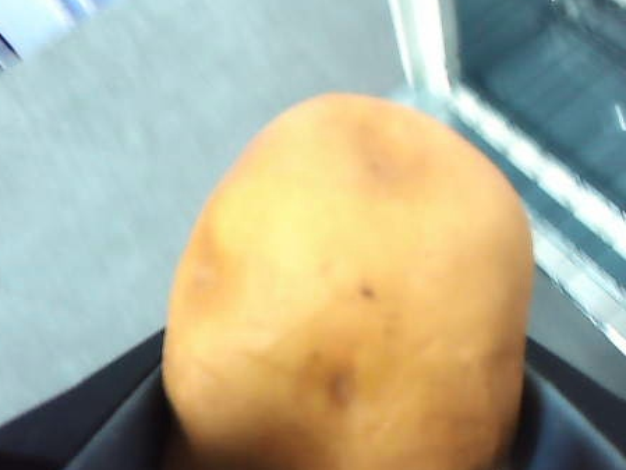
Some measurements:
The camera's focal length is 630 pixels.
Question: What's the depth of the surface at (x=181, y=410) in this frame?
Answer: About 9.4 cm from the camera.

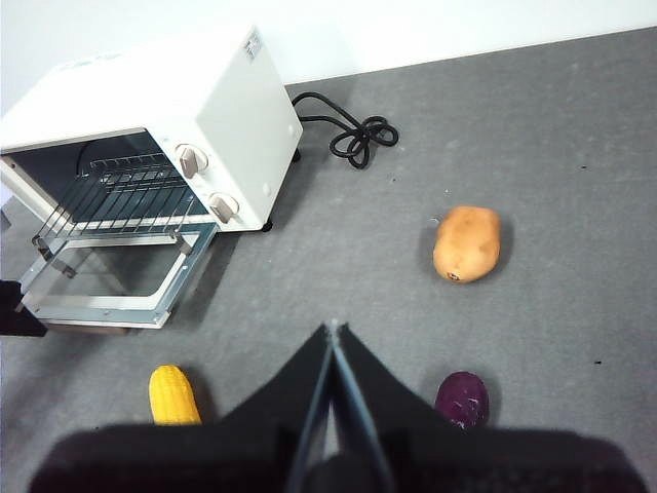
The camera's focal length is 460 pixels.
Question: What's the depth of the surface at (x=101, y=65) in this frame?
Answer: About 64.0 cm from the camera.

